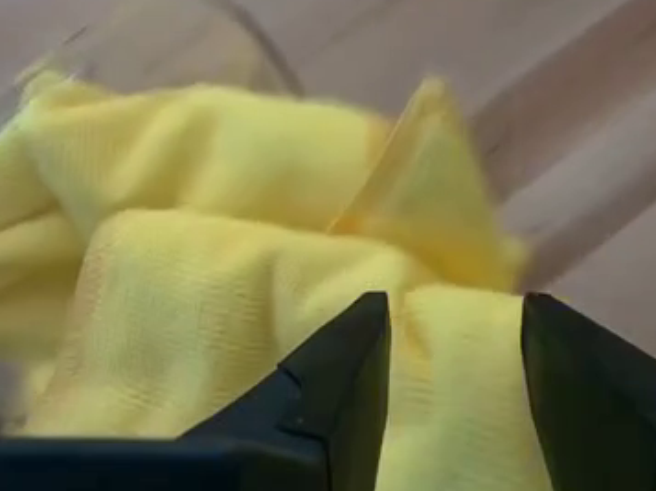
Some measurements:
Question: Teleop check — nudging the hand 10 centimeters forward, would it still be short of the yellow cloth at (234, 195)?
Answer: Nope

Question: Do you need to move left to be aligned with the yellow cloth at (234, 195)?
Answer: Yep

